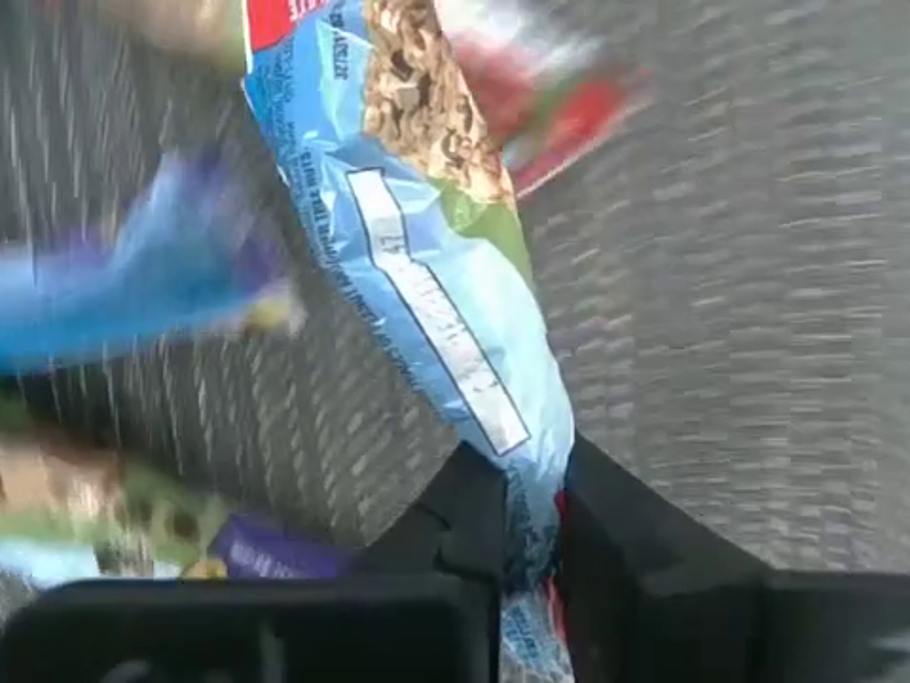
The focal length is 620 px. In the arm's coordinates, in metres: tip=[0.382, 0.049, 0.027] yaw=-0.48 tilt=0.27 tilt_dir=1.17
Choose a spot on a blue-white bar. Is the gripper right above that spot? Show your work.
Blue-white bar: at (418, 302)
Where the gripper would land: (507, 408)
Error right in the image ≈ -0.015 m
Error up in the image ≈ 0.027 m
Image right, in the arm's axes = (cos(yaw), sin(yaw)) = (cos(-0.48), sin(-0.48)) = (0.887, -0.462)
Image up, in the arm's axes = (-sin(yaw), cos(yaw)) = (0.462, 0.887)
Move = error right × image right + error up × image up = -0.015 × (0.887, -0.462) + 0.027 × (0.462, 0.887) = (-0.001, 0.031) m
Target = tip + move = (0.382, 0.049) + (-0.001, 0.031) = (0.381, 0.080) m
Length of the move = √((-0.001)² + 0.031²) = 0.031 m
Lined up (within 0.02 m)? 0.031 ≥ 0.02, so no
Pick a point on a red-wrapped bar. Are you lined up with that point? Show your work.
Red-wrapped bar: at (562, 105)
Where the gripper would land: (507, 408)
Error right in the image ≈ 0.012 m
Error up in the image ≈ 0.070 m
Image right, in the arm's axes = (cos(yaw), sin(yaw)) = (cos(-0.48), sin(-0.48)) = (0.887, -0.462)
Image up, in the arm's axes = (-sin(yaw), cos(yaw)) = (0.462, 0.887)
Move = error right × image right + error up × image up = 0.012 × (0.887, -0.462) + 0.070 × (0.462, 0.887) = (0.043, 0.057) m
Target = tip + move = (0.382, 0.049) + (0.043, 0.057) = (0.425, 0.106) m
Length of the move = √(0.043² + 0.057²) = 0.071 m
Lined up (within 0.02 m)? 0.071 ≥ 0.02, so no
